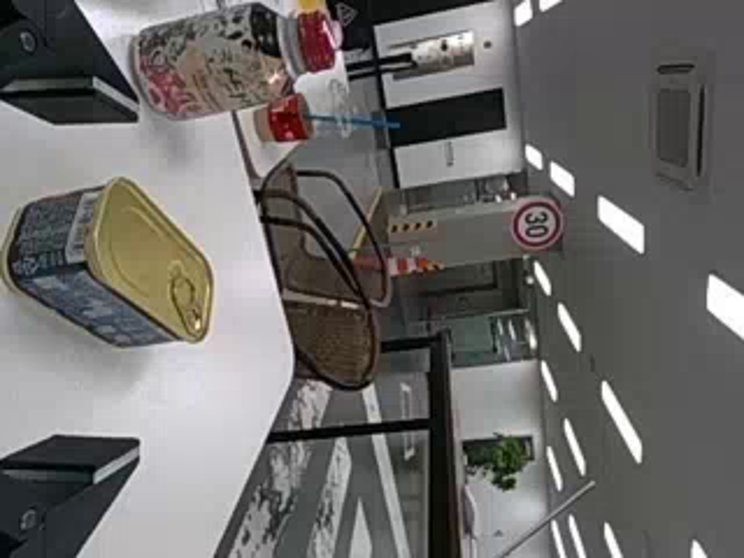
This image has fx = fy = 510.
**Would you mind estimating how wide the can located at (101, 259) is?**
7.1 centimetres

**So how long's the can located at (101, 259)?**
10.8 centimetres

